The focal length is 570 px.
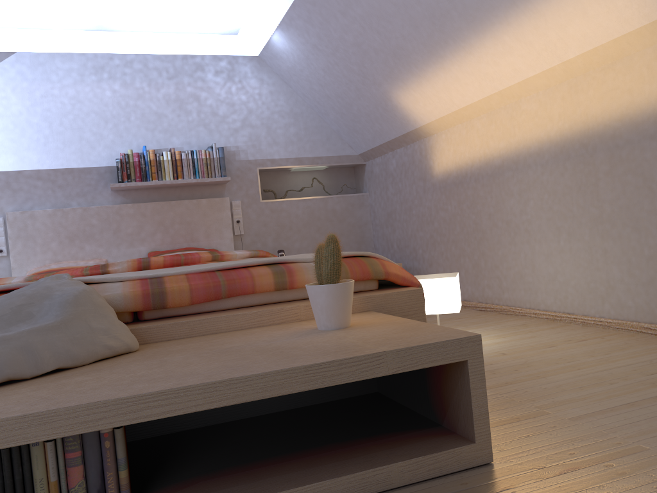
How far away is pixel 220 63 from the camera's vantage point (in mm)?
4822

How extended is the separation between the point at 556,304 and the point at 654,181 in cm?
88

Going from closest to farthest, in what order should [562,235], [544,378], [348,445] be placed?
[348,445], [544,378], [562,235]

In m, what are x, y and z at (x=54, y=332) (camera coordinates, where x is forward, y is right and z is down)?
(1.41, -0.68, 0.21)

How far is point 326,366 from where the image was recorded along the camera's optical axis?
120 centimetres

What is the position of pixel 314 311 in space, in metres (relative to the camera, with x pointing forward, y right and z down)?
(1.64, -0.04, 0.19)

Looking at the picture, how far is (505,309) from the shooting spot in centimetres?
347

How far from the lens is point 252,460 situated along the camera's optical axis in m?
1.35

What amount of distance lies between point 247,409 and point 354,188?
4007 mm

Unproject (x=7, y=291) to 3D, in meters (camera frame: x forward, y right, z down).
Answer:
(1.84, -1.04, 0.15)

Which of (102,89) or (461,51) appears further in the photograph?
(102,89)

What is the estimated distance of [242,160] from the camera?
4866mm

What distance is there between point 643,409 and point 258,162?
3.83 m

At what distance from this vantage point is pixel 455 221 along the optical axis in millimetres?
3930

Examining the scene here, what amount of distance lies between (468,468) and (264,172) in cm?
419

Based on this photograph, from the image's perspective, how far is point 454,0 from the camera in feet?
9.58

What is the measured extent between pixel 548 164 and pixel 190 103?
2968 millimetres

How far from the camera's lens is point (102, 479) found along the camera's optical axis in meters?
1.13

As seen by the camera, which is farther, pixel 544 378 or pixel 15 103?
pixel 15 103

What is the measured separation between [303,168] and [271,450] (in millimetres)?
3918

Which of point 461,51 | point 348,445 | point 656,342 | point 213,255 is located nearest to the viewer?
point 348,445

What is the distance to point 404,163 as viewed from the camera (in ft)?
14.9

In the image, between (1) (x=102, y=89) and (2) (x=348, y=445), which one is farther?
(1) (x=102, y=89)
